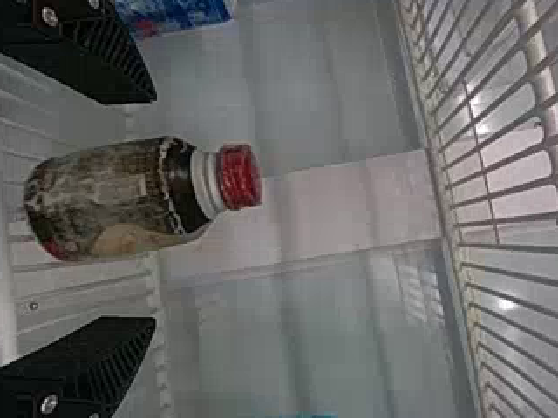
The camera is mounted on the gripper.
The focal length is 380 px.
Query: How far away does the point at <487, 202> sit from the point where this was shot?
a: 53.9 cm
b: 27.5 cm
Result: b
Query: distance camera the point at <379, 49>
a: 17.6 cm
b: 37.0 cm
Result: b
Query: What's the depth to the point at <51, 199>?
a: 39.3 cm
b: 72.6 cm
c: 133.9 cm
d: 21.3 cm
Result: d
Query: The point at <238, 147> is how far from the camera?
a: 15.2 cm
b: 22.0 cm
Result: b
Query: Report the point-to-point distance between the point at <51, 199> and the point at <213, 65>.
a: 12.5 cm
b: 86.4 cm
c: 45.4 cm
d: 23.8 cm
Result: d
Query: How far does the camera sit from the point at <213, 65>?
a: 26.7 cm
b: 39.4 cm
c: 58.0 cm
d: 18.2 cm
Result: b
